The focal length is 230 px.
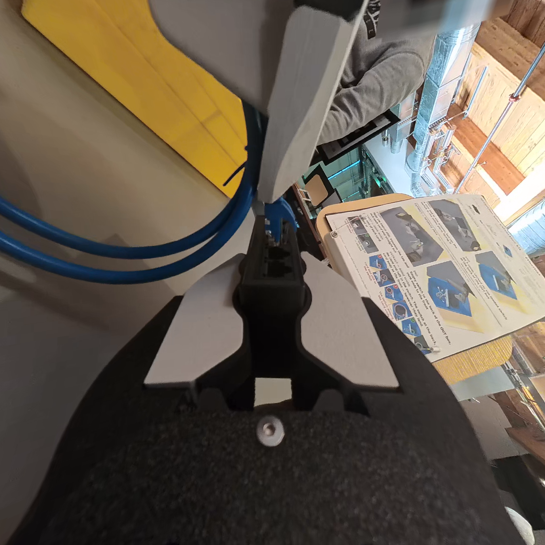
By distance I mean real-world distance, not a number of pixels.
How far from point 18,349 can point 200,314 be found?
0.256 ft

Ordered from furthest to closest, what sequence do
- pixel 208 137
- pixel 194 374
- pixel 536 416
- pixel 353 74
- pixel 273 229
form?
pixel 536 416, pixel 353 74, pixel 208 137, pixel 273 229, pixel 194 374

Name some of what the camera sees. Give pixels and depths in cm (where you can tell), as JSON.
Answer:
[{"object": "cord", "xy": [118, 251]}, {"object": "printed instruction sheet", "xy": [427, 270], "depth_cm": 39.8}, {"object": "switch", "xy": [272, 282], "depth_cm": 8.3}]

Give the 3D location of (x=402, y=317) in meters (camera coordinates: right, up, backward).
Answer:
(0.205, -0.071, -0.359)

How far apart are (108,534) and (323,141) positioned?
995 millimetres

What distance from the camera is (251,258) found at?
0.096 m

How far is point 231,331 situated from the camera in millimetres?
77

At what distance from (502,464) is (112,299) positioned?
7876 millimetres

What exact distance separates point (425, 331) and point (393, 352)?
13.90 inches

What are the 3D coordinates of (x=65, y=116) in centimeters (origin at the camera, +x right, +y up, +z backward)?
(-14.6, 11.0, -16.2)

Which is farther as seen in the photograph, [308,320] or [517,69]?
[517,69]

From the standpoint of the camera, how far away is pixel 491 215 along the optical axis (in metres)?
0.519

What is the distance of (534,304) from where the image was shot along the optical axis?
41.4cm

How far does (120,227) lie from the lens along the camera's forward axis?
0.164 m

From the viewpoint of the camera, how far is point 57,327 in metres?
0.107

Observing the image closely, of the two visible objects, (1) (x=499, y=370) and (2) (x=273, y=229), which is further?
(1) (x=499, y=370)

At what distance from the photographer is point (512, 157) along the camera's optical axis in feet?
10.650

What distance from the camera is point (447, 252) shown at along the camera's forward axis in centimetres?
42.2
